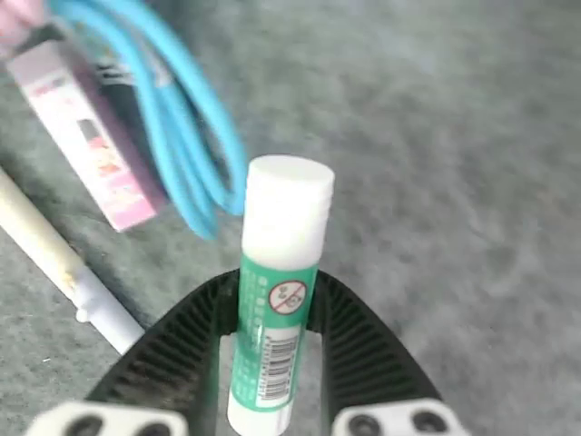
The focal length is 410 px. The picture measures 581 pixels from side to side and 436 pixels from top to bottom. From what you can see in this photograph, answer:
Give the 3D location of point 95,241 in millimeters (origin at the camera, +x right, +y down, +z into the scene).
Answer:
(-79, 9, 160)

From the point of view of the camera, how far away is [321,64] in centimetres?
14.3

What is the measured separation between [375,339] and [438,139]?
0.276ft

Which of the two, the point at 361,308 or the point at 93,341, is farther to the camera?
the point at 93,341

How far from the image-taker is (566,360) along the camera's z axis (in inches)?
7.12

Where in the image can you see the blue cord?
(173,119)

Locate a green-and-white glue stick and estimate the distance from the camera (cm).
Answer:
[277,273], 10.6 cm

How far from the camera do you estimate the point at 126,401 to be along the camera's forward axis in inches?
3.07

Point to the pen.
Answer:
[54,263]

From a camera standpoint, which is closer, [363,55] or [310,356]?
[363,55]

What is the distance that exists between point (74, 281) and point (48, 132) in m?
0.058

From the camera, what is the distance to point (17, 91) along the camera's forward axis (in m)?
0.142

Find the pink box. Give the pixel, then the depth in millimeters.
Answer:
[83,136], 131 millimeters

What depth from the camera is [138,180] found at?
139 millimetres

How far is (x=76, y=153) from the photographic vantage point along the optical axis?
0.437 feet

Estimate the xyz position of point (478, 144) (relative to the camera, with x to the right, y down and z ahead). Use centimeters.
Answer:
(6.6, -2.7, 15.2)

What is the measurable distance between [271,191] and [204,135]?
6.2 centimetres

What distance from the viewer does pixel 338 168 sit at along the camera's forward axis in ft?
0.503

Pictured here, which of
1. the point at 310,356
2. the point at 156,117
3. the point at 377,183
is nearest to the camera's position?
the point at 156,117

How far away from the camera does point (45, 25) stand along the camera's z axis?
13.5cm

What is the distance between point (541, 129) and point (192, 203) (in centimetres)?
13.0
